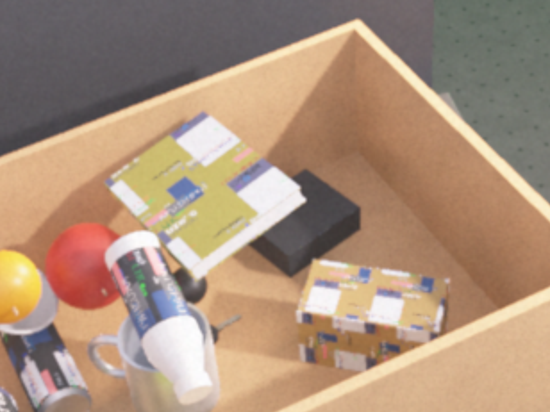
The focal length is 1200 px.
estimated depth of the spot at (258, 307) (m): 1.183
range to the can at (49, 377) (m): 1.070
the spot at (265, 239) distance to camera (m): 1.206
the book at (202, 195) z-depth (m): 1.080
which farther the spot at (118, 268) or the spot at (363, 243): spot at (363, 243)
